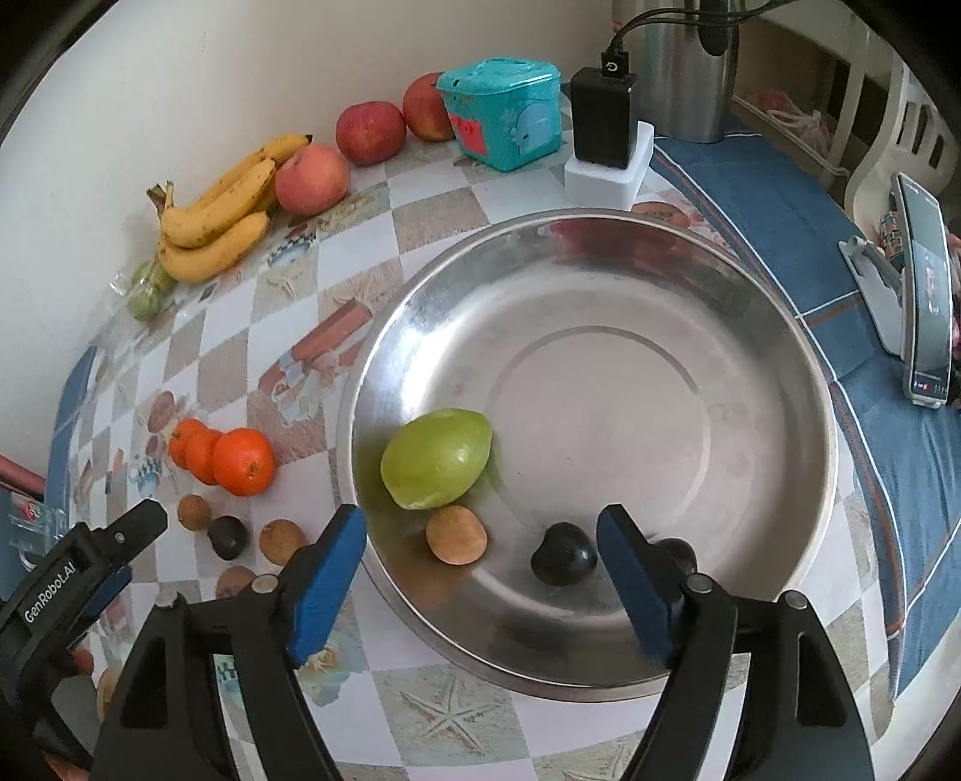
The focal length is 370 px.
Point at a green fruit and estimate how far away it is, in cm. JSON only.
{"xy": [435, 456], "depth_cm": 14.6}
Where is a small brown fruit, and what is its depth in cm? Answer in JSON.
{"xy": [191, 510], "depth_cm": 18.0}
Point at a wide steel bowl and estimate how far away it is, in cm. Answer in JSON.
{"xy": [632, 370], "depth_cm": 17.6}
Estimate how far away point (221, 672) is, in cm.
15.2
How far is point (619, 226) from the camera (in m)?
0.174
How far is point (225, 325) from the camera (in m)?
0.256
